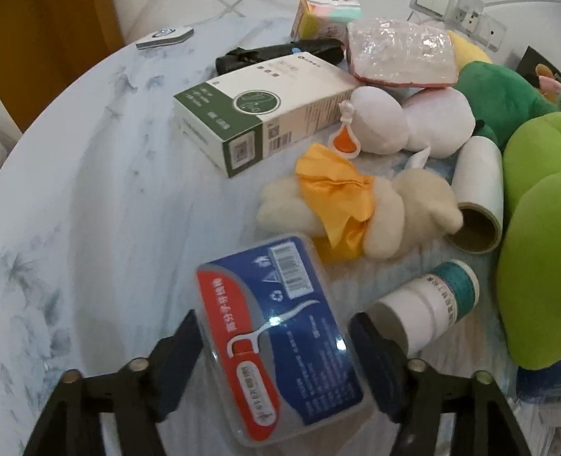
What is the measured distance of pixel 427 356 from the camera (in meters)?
0.104

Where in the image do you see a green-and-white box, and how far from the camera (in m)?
(259, 111), 0.133 m

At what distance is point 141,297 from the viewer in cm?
11.1

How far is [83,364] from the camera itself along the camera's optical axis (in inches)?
3.50

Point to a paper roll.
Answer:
(477,193)

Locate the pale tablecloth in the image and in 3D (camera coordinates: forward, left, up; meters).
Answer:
[84, 201], at (0.137, 0.137, 0.022)

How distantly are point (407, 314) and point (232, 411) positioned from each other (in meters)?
0.080

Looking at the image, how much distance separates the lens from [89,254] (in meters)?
0.119

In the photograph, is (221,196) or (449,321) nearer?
(449,321)

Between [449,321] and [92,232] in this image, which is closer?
[449,321]

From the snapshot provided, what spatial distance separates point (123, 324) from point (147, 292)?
2.2 centimetres

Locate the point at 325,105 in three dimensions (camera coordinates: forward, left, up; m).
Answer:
(0.157, -0.031, 0.085)

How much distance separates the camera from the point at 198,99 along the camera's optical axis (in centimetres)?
13.8

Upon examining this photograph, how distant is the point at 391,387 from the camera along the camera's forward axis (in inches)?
2.46

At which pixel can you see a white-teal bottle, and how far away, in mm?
(428, 304), 91 mm

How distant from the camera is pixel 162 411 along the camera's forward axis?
5.7 cm

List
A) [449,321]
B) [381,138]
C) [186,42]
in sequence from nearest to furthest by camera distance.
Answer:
[449,321], [381,138], [186,42]

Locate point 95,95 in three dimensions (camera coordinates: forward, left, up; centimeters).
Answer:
(20.7, 21.5, 16.2)

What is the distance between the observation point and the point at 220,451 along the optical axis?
0.079 meters

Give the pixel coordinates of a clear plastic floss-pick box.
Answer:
(276, 336)

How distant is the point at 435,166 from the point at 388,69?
0.279ft
